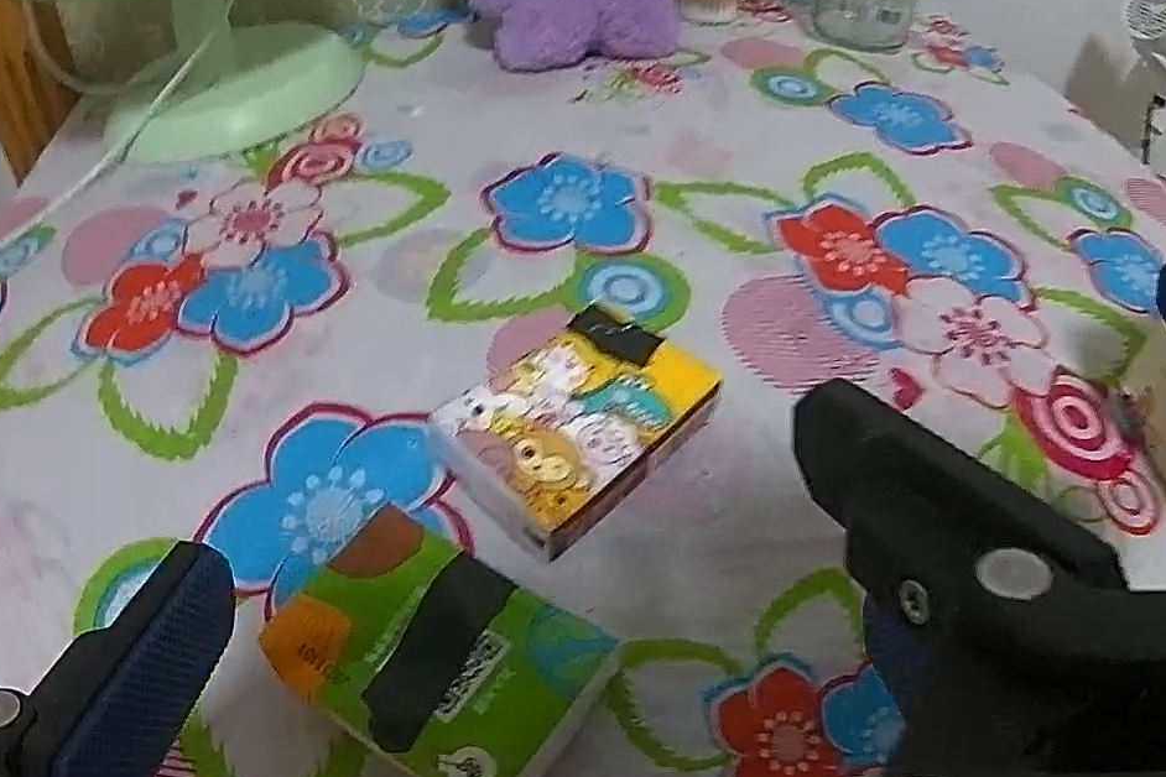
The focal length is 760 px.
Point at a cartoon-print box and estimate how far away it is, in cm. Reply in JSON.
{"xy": [546, 442], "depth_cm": 21.0}
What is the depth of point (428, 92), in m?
0.437
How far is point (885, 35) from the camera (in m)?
0.470
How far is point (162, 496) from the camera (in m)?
0.225
